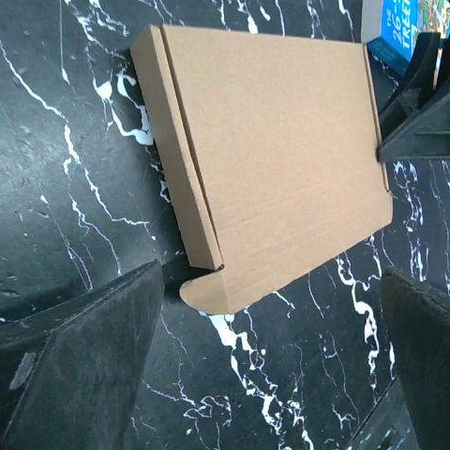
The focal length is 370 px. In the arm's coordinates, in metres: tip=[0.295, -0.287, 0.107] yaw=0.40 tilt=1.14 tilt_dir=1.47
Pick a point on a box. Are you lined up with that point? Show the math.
Box: at (266, 131)
Where the gripper would land if lowered straight down: (157, 265)
Gap right in the picture ≈ 0.054 m
Gap up in the picture ≈ 0.084 m
Picture right, in the arm's axes = (cos(yaw), sin(yaw)) = (cos(0.40), sin(0.40)) = (0.921, 0.389)
Picture up, in the arm's axes = (-sin(yaw), cos(yaw)) = (-0.389, 0.921)
Move = gap right · picture right + gap up · picture up = 0.054 · (0.921, 0.389) + 0.084 · (-0.389, 0.921) = (0.017, 0.098) m
Goal = tip + move = (0.295, -0.287) + (0.017, 0.098) = (0.312, -0.189) m
Length of the move = √(0.017² + 0.098²) = 0.099 m
Lined up (within 0.02 m)? 0.099 ≥ 0.02, so no
